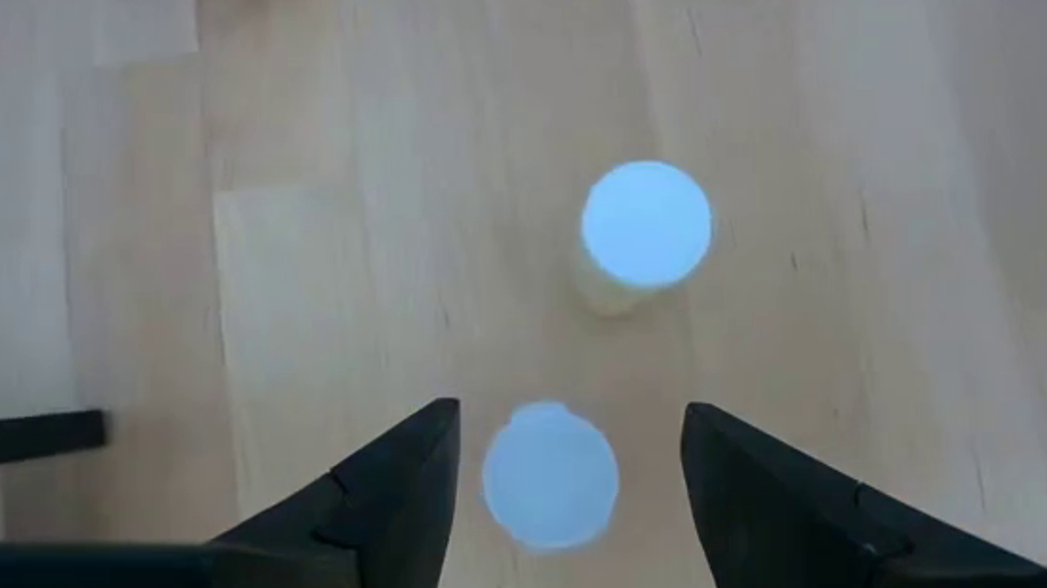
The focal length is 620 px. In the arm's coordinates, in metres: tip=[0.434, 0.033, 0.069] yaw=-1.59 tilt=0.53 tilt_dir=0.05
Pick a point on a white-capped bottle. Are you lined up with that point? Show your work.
White-capped bottle: pixel (551, 474)
Spot straight below the gripper: (572, 430)
Gap right in the image: about -0.004 m
Gap up in the image: about -0.008 m
Image right, in the arm's axes = (cos(yaw), sin(yaw)) = (cos(-1.59), sin(-1.59)) = (-0.019, -1.000)
Image up, in the arm's axes = (-sin(yaw), cos(yaw)) = (1.000, -0.019)
Move = gap right * image right + gap up * image up = -0.004 * (-0.019, -1.000) + (-0.008) * (1.000, -0.019) = (-0.008, 0.004) m
Goal = tip + move = (0.434, 0.033) + (-0.008, 0.004) = (0.426, 0.037) m
Distance to move = sqrt((-0.008)^2 + 0.004^2) = 0.009 m
Lined up (within 0.02 m)? 0.009 < 0.02, so yes
